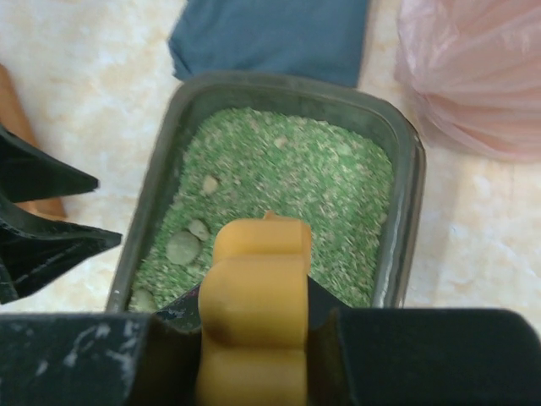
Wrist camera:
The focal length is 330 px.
Input: how far between the spot at (x=115, y=131) and the spot at (x=433, y=219)
1) 39.9 centimetres
2) 61.9 centimetres
3) 96.1 centimetres
Output: 1)
Input: Tell me how far it is between the spot at (x=478, y=14) and the spot at (x=459, y=85).
1) 4.2 centimetres
2) 9.9 centimetres
3) 6.5 centimetres
4) 15.1 centimetres
Output: 1)
Input: Please determine how far apart the spot at (x=489, y=195) and the spot at (x=310, y=52) are.
1) 50.4 centimetres
2) 25.0 centimetres
Output: 2)
Input: please estimate depth for the spot at (x=459, y=85)
1) 32.5 centimetres
2) 9.6 centimetres
3) 14.4 centimetres
4) 21.6 centimetres
Output: 4)
Input: how much further back is the spot at (x=374, y=161) compared to the spot at (x=478, y=14)
1) 10.1 centimetres
2) 16.2 centimetres
Output: 2)
Input: Which one is closer up, the spot at (x=115, y=131) or the spot at (x=489, y=195)?
1) the spot at (x=115, y=131)
2) the spot at (x=489, y=195)
Output: 2)
Input: So how far away from us is the spot at (x=310, y=52) in this picture?
1) 38.0 centimetres
2) 10.3 centimetres
3) 19.8 centimetres
Output: 1)
Input: Tell me how far into the scene the spot at (x=433, y=219) sits, measured from the camera.
1) 35.0 centimetres
2) 3.5 centimetres
3) 16.2 centimetres
4) 7.5 centimetres
Output: 1)
